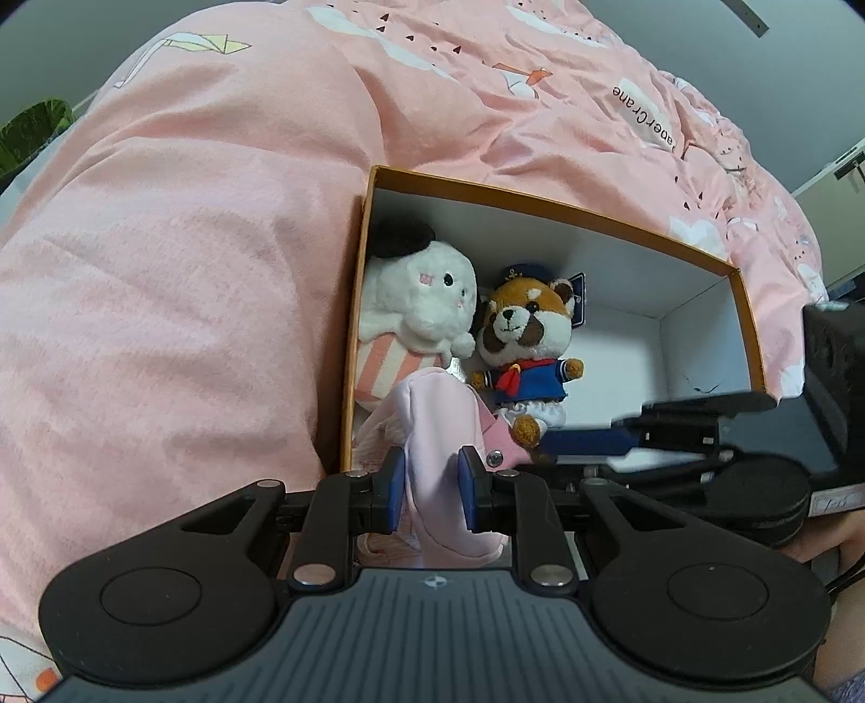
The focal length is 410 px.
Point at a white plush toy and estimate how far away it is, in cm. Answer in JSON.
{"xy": [419, 293], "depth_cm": 22.4}
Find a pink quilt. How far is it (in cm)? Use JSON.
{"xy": [175, 259], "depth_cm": 13.1}
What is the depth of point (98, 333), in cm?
10.6
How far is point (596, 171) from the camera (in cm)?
35.8
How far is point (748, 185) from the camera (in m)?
0.763
